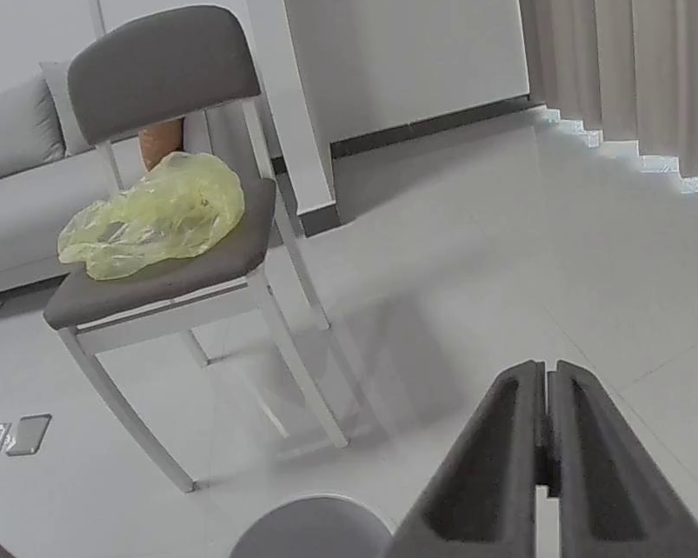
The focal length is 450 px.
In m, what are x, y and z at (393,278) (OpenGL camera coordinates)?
(0.123, 0.000, -1.326)

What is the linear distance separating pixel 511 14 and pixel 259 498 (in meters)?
2.224

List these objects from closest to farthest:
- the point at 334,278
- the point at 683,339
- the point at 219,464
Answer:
the point at 683,339
the point at 219,464
the point at 334,278

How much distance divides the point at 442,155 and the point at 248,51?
1.285 meters

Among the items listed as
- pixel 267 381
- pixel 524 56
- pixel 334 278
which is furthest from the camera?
pixel 524 56

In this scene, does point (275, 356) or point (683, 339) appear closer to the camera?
point (683, 339)

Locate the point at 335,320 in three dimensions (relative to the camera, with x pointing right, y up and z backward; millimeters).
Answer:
(-38, -107, -1261)

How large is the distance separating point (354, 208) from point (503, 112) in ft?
3.446

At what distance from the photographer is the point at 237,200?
2.468 feet

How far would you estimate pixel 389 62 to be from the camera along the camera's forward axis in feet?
6.659

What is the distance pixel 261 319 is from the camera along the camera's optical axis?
1363mm

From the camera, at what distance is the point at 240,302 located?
74.1 cm

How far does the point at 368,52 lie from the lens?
2005 mm

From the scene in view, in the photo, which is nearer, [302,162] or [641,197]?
[641,197]

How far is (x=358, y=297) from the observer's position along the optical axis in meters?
1.309

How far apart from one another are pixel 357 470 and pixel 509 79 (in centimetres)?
200.0

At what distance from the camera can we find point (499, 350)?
3.195ft

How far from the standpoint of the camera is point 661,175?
1.283m

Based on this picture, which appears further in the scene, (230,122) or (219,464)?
(230,122)

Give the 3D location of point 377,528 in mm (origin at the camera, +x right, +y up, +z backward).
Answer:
(14, -291, -537)

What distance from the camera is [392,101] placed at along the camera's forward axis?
2.129 meters

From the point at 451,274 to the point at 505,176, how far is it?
627mm

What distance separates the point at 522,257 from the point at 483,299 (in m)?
0.193
